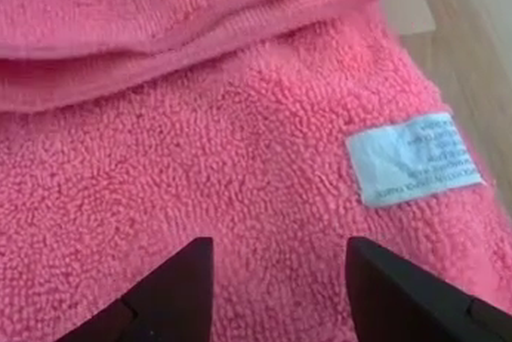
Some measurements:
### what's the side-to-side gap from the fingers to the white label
0.031m to the right

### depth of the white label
0.116m

